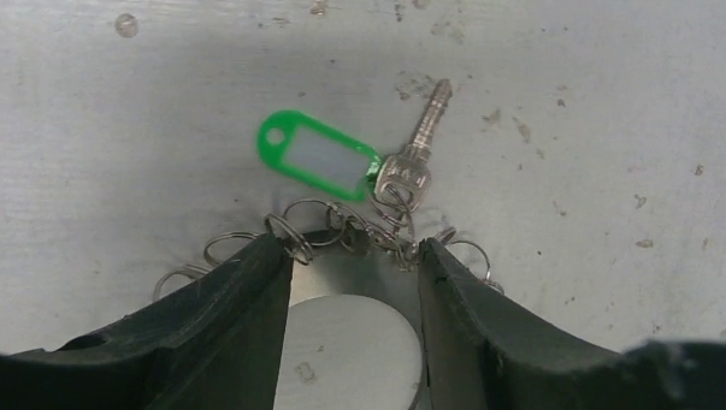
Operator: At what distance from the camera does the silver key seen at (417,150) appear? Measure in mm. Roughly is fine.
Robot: About 200 millimetres.
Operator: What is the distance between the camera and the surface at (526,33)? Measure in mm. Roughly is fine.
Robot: Roughly 201 millimetres from the viewpoint.
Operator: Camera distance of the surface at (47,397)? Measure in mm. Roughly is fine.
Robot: It's roughly 46 millimetres from the lens.
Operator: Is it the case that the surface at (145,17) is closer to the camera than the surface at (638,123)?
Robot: Yes.
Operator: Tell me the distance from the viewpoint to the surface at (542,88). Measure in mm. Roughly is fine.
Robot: Roughly 211 millimetres from the viewpoint.
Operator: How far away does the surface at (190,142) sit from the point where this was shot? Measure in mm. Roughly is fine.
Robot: About 174 millimetres.
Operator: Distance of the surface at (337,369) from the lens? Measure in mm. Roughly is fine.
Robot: I'd say 219 millimetres.
